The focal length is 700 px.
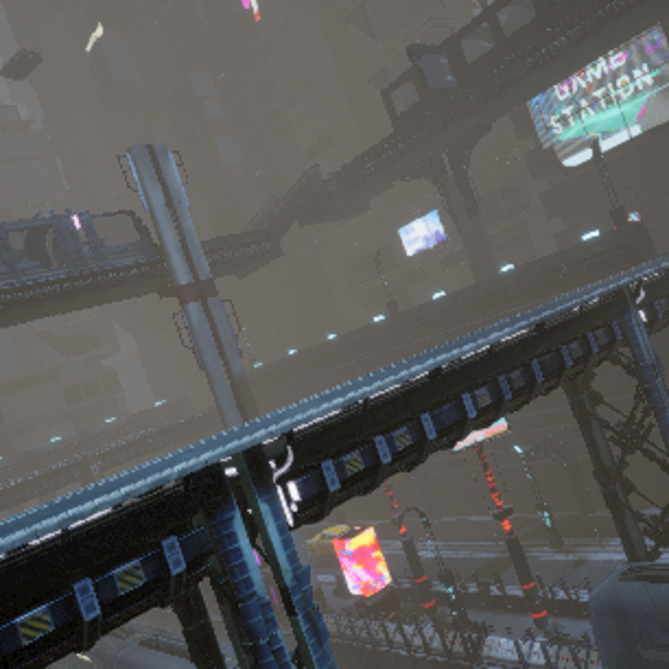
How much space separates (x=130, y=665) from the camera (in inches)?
1101

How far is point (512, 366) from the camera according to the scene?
56.2 ft

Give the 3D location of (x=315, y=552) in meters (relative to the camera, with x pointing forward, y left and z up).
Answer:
(46.80, 1.10, -14.36)

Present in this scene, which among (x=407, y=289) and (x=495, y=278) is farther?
(x=407, y=289)

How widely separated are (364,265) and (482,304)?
1164 inches

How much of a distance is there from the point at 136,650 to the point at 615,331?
21942 mm

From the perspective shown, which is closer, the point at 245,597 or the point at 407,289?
the point at 245,597

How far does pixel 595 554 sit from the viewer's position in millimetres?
32487

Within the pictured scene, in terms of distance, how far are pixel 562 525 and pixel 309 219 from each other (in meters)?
26.9

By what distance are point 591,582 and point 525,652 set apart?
6.28 meters

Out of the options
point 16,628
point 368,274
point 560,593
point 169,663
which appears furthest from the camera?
point 368,274

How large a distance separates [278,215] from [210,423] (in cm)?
2807

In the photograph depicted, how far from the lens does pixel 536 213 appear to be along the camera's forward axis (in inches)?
2103

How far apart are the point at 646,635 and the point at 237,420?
24025 mm

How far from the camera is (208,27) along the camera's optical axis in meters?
79.3

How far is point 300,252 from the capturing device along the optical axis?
7852 centimetres

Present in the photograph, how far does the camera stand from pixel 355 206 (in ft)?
174

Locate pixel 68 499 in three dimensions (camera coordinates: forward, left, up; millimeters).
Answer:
(12771, 4688, -2921)

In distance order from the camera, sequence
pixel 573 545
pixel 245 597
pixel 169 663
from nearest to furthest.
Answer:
pixel 245 597, pixel 169 663, pixel 573 545

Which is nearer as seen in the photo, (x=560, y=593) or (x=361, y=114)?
(x=560, y=593)

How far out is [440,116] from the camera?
132 feet

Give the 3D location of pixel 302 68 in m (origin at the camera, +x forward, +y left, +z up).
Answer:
(69.21, 2.98, 26.48)

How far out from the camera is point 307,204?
153ft
